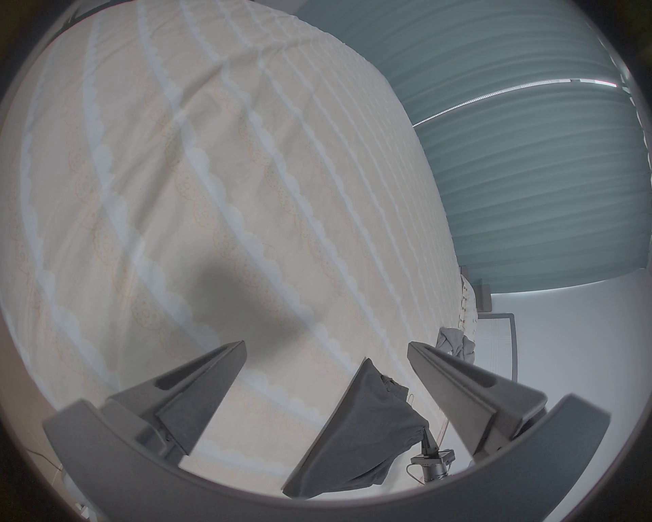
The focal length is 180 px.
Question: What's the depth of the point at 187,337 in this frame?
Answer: About 9.9 cm.

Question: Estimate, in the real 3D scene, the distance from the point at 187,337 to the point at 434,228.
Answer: 78.1 cm

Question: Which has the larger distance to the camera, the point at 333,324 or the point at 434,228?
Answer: The point at 434,228.

